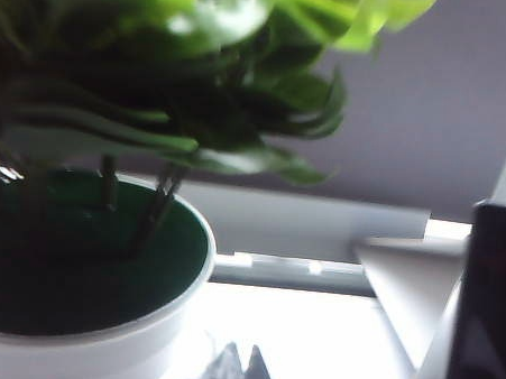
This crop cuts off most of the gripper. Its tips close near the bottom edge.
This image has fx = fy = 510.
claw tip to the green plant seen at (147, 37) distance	122 millimetres
